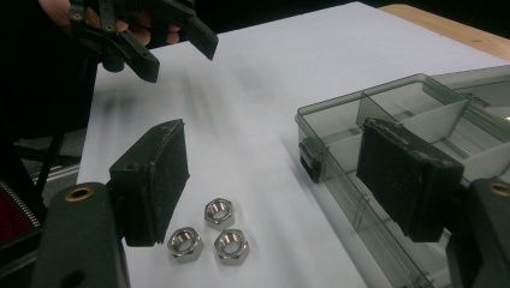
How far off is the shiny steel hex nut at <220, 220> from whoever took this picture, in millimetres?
189 mm
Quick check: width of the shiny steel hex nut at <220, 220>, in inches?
0.8 in
